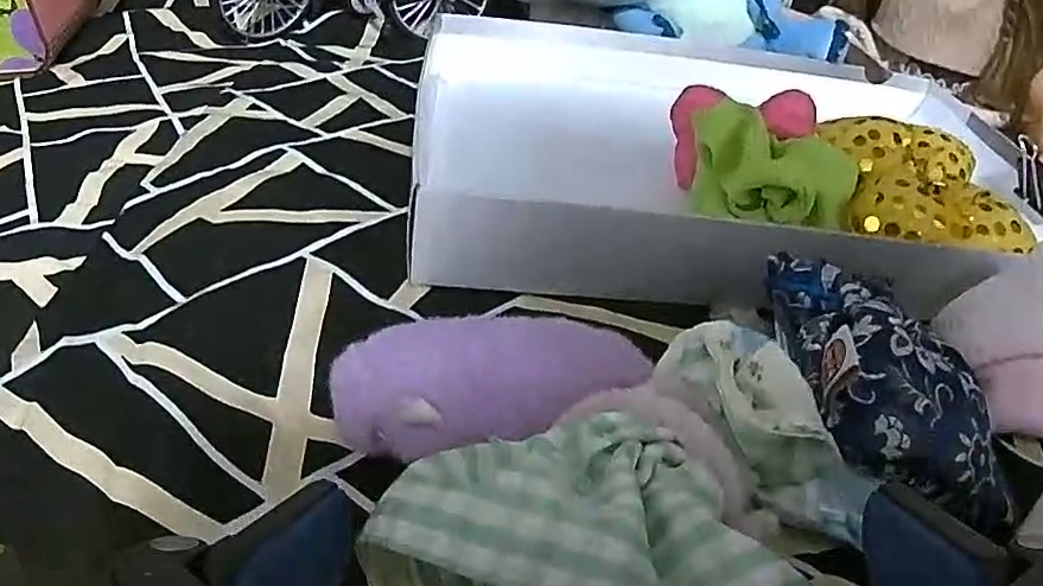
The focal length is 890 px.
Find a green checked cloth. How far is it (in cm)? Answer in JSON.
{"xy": [596, 577], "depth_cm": 12.9}
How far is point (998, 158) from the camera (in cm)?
44.3
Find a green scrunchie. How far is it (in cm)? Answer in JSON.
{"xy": [768, 167], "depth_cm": 31.3}
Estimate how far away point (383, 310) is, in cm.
26.9
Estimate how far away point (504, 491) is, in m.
0.136
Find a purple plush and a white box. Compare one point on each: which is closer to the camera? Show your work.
Purple plush: at (465, 381), depth ≈ 20.3 cm
White box: at (501, 233), depth ≈ 27.7 cm
Compare the depths: 20.3 < 27.7
Answer: purple plush
